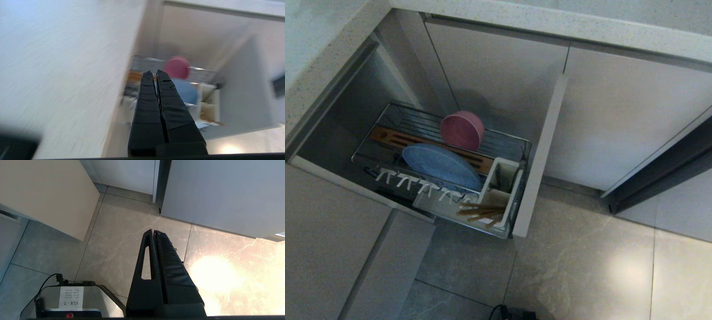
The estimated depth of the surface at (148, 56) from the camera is 759 millimeters.
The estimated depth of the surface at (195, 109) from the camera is 532 millimeters.
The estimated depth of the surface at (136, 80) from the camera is 613 millimeters.
